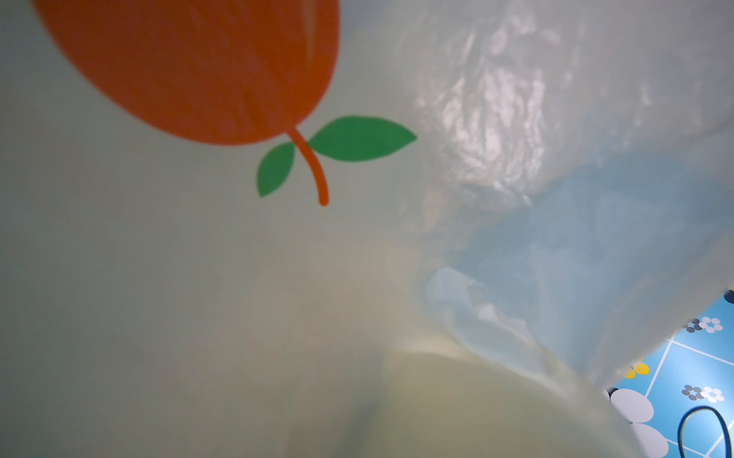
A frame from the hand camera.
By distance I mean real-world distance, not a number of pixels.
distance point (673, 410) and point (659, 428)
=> 6.0 centimetres.
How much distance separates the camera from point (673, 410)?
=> 61.2 centimetres.
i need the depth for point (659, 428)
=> 63.1 centimetres.
